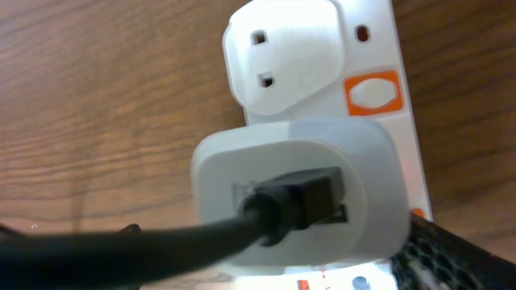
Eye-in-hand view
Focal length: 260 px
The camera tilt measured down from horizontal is 72°.
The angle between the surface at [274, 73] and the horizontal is 4°.
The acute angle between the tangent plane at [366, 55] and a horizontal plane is 16°.
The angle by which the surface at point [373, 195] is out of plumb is 69°.
